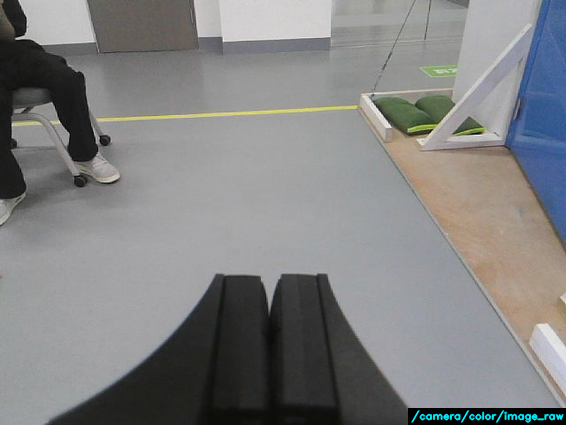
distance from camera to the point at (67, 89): 1.78 metres
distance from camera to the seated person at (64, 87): 1.77 metres
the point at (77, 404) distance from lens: 1.06 metres
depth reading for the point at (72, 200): 1.89 metres
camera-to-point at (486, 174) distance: 1.92 metres
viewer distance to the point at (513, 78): 2.01 metres
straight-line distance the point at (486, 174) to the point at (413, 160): 0.31 metres
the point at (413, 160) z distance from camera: 2.06 metres
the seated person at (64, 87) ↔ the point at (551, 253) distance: 1.89 metres
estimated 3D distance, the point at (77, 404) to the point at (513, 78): 2.10 metres
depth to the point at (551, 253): 1.46 metres
